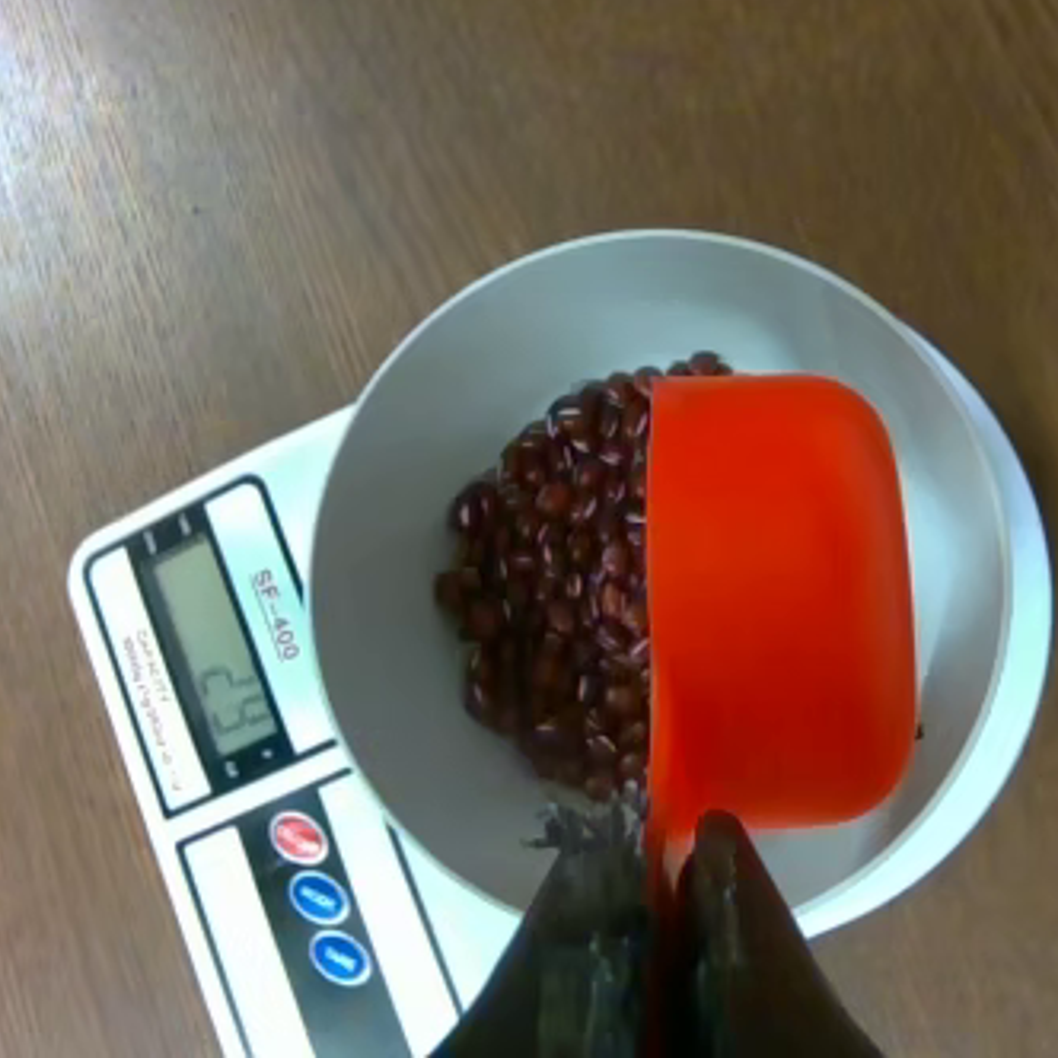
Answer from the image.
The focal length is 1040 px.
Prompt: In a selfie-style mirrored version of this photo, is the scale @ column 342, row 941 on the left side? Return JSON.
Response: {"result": "no"}

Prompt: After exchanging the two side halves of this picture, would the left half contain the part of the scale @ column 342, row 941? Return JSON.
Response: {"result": "no"}

